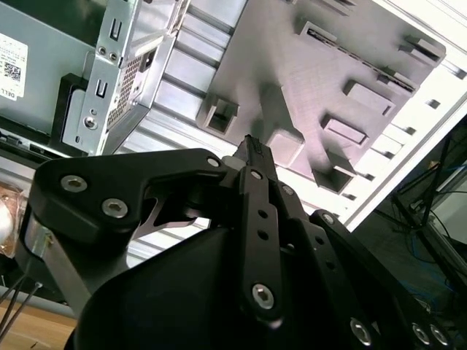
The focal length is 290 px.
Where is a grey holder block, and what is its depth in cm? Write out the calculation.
Pixel: (336, 180)
Opposite edges: (322, 187), (345, 159)
Apparent size = √((345 − 322)² + (187 − 159)²) = 36 px
True size ≈ 4.6 cm
Distance = focal length × true size ÷ apparent size = 290 × 4.6 ÷ 36 = 37.1 cm
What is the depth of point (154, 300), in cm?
6.1
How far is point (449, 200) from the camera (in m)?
1.24
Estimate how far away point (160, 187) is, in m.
0.10
